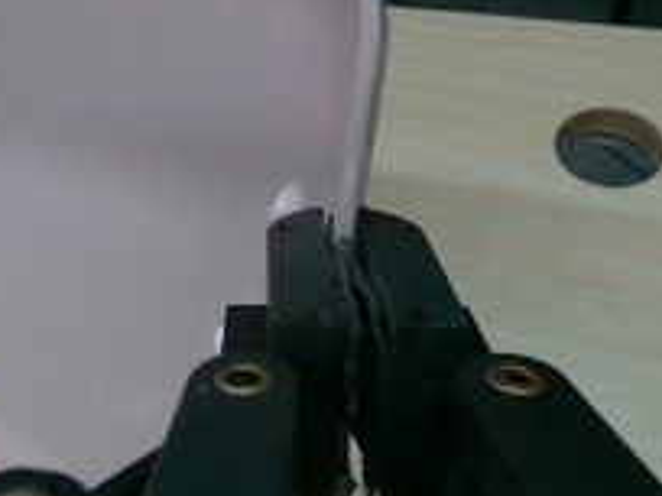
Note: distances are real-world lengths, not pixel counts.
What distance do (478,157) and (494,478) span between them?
30.2 cm

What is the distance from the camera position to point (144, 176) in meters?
0.161

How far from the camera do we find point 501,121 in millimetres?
364

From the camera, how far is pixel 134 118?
0.158 metres

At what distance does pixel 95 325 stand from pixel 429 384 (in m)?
0.118

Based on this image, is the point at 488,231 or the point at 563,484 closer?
the point at 563,484

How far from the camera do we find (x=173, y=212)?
160mm

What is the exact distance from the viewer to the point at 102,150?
16.3 centimetres

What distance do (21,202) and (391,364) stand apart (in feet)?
0.426

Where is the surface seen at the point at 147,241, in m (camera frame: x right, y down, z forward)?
(-0.043, -0.002, 0.163)

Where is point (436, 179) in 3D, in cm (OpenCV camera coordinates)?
(5.1, -3.3, 34.9)

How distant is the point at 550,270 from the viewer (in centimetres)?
31.5

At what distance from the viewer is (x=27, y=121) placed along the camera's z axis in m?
0.167

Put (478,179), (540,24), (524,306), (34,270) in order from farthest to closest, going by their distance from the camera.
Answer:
(540,24) → (478,179) → (524,306) → (34,270)

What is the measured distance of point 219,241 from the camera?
0.155 m

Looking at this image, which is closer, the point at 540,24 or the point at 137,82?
the point at 137,82

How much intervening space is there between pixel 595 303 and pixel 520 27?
0.570ft

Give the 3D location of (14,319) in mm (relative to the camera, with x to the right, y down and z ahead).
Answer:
(-83, 19, 180)

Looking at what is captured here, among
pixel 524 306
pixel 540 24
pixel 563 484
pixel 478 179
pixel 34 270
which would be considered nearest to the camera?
pixel 563 484

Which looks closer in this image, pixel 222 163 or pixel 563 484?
pixel 563 484

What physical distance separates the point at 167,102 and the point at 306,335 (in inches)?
3.68

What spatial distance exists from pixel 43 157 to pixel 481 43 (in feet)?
0.948

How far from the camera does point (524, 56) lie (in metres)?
0.386
